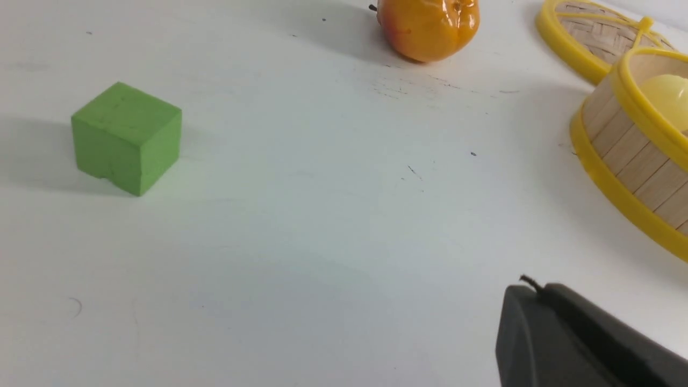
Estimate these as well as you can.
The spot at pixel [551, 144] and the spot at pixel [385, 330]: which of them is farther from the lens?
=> the spot at pixel [551, 144]
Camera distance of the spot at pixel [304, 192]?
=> 27.8cm
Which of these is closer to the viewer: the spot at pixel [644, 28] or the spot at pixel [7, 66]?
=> the spot at pixel [7, 66]
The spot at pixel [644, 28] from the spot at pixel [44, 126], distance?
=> 60.3cm
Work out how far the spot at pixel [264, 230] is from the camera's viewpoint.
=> 25.1cm
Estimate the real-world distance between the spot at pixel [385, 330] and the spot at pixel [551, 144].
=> 24.8cm
